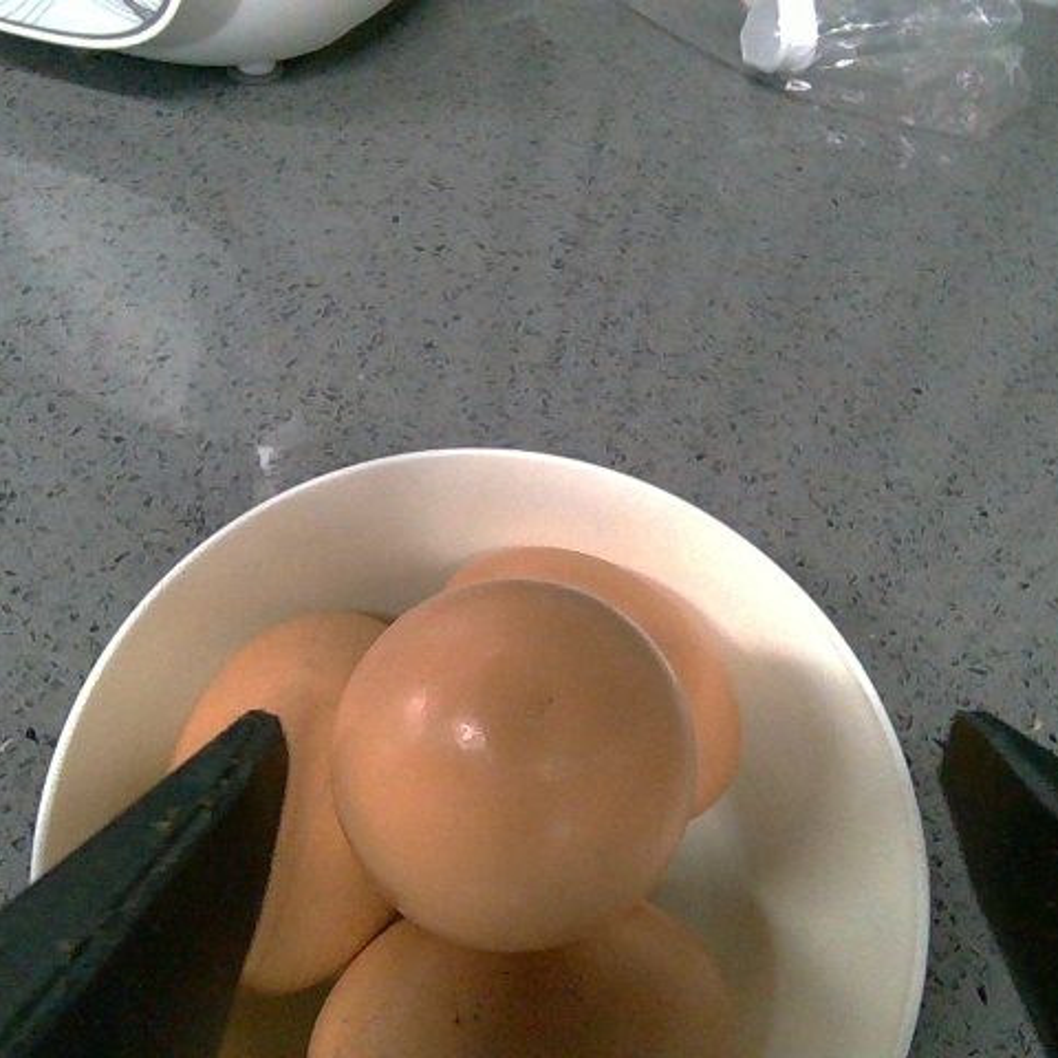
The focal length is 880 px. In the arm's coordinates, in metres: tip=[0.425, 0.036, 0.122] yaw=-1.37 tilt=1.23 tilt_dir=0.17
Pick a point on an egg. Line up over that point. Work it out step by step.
Egg: at (514, 739)
Spot straight below the gripper: (597, 737)
Gap right in the picture ≈ -0.011 m
Gap up in the picture ≈ -0.007 m
Picture right, in the arm's axes = (cos(yaw), sin(yaw)) = (cos(-1.37), sin(-1.37)) = (0.199, -0.980)
Picture up, in the arm's axes = (-sin(yaw), cos(yaw)) = (0.980, 0.199)
Move = gap right · picture right + gap up · picture up = -0.011 · (0.199, -0.980) + (-0.007) · (0.980, 0.199) = (-0.009, 0.009) m
New position = tip + move = (0.425, 0.036) + (-0.009, 0.009) = (0.416, 0.045) m
Length of the move = √((-0.009)² + 0.009²) = 0.013 m
Lined up already (within 0.02 m)? 0.013 < 0.02, so yes
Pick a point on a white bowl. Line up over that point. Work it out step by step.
White bowl: at (799, 880)
Spot straight below the gripper: (597, 737)
Gap right in the picture ≈ 0.036 m
Gap up in the picture ≈ -0.001 m
Picture right, in the arm's axes = (cos(yaw), sin(yaw)) = (cos(-1.37), sin(-1.37)) = (0.199, -0.980)
Picture up, in the arm's axes = (-sin(yaw), cos(yaw)) = (0.980, 0.199)
Move = gap right · picture right + gap up · picture up = 0.036 · (0.199, -0.980) + (-0.001) · (0.980, 0.199) = (0.006, -0.035) m
New position = tip + move = (0.425, 0.036) + (0.006, -0.035) = (0.431, 0.001) m
Length of the move = √(0.006² + (-0.035)²) = 0.036 m
Lined up already (within 0.02 m)? 0.036 ≥ 0.02, so no
